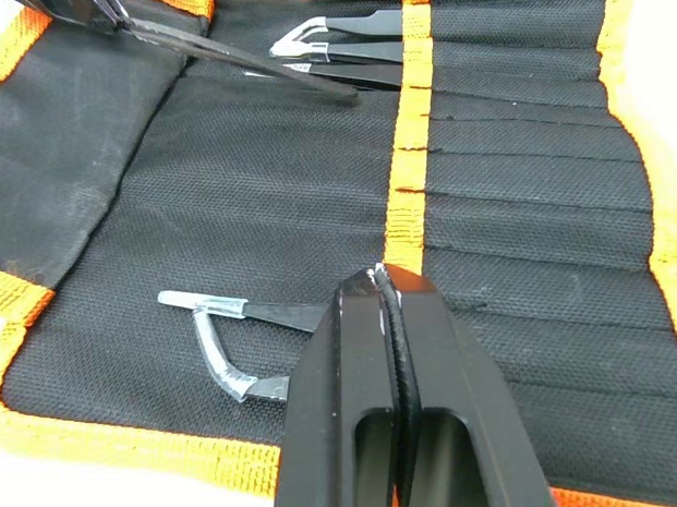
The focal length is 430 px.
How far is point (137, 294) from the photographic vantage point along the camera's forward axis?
0.356 feet

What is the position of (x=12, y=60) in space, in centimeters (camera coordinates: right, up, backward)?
(-10.1, 6.0, -13.0)

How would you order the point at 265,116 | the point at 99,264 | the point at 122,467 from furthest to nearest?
the point at 265,116 > the point at 99,264 > the point at 122,467

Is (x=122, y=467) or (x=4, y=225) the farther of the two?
(x=4, y=225)

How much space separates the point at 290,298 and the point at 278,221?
2.3 cm

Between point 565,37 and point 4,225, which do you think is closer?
point 4,225

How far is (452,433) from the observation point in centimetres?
5.8

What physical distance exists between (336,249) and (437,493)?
0.064 metres

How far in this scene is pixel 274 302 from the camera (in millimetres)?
105

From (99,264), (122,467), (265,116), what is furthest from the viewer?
(265,116)

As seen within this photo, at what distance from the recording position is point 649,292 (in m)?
0.098

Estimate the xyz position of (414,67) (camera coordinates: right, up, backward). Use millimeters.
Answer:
(26, 64, -145)

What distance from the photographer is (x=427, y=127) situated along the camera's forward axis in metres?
0.128

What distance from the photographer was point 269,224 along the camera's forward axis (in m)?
0.117

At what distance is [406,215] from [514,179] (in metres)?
0.031

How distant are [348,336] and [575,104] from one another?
113mm

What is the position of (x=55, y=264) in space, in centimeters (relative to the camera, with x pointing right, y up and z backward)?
(-7.6, -0.3, -11.2)

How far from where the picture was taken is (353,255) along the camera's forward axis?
111 mm

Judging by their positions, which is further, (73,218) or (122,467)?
(73,218)

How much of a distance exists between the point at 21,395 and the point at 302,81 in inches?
4.64

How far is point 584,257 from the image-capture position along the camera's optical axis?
102 mm

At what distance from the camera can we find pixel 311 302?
0.105 m
